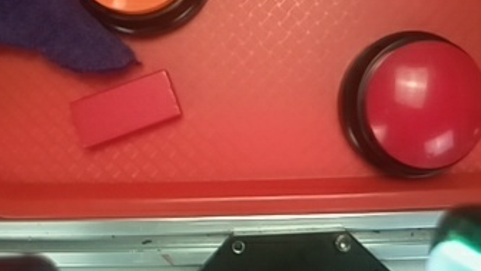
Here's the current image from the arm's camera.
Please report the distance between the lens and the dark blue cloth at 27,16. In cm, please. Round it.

28 centimetres

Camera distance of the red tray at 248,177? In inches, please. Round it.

11 inches

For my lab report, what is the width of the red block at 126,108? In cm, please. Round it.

3 centimetres

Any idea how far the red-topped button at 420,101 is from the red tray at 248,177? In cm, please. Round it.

11 centimetres

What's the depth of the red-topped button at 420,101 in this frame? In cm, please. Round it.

26 centimetres

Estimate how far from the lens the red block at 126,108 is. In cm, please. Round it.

28 centimetres

